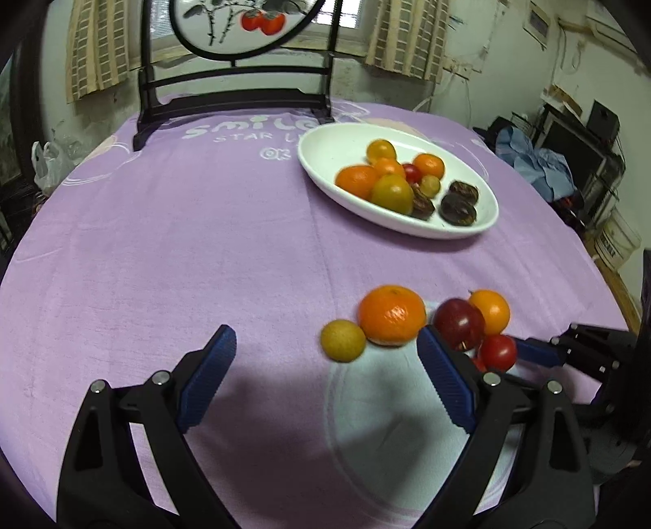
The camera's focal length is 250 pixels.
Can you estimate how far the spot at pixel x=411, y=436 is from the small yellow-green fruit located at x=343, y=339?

75mm

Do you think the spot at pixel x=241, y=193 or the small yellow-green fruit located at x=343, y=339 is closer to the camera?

Going with the small yellow-green fruit located at x=343, y=339.

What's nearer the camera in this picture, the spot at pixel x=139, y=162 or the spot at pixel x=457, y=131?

The spot at pixel x=139, y=162, by the look of it.

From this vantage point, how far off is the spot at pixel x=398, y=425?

Its depth is about 118mm.

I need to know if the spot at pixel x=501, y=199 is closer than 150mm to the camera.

No.

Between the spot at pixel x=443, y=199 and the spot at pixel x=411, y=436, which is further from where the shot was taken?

It would be the spot at pixel x=443, y=199.

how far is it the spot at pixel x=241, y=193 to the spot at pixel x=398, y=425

They're about 237mm apart.

